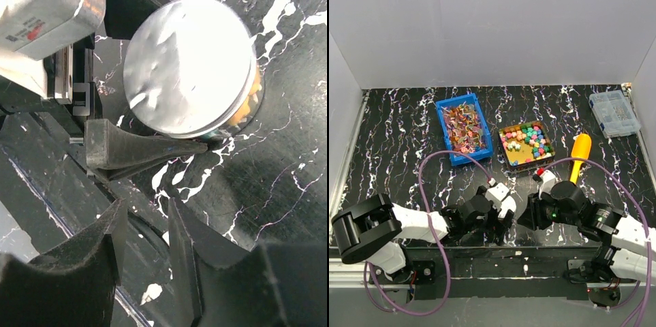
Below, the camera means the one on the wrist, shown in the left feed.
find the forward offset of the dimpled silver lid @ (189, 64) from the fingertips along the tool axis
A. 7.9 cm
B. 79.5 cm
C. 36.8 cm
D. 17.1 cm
A. 7.9 cm
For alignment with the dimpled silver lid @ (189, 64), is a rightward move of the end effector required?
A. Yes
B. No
A. Yes
